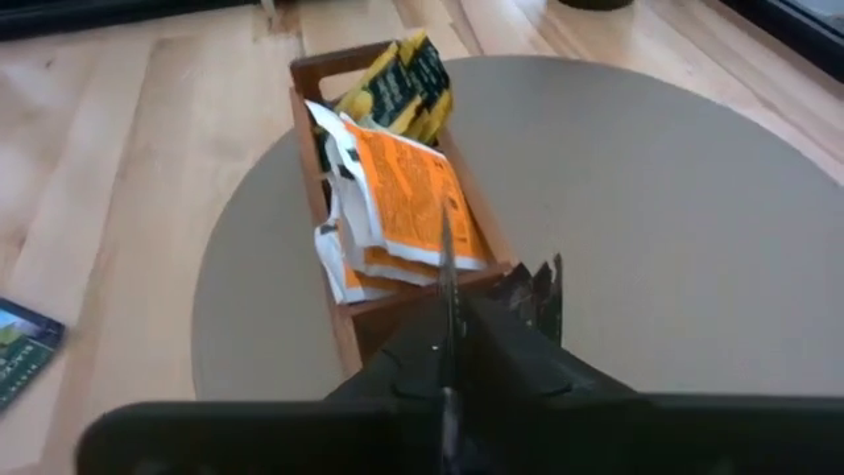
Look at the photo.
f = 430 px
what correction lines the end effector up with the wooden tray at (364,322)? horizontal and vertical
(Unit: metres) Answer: left by 0.03 metres / down by 0.03 metres
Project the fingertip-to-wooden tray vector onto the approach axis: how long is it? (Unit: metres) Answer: 0.05 metres
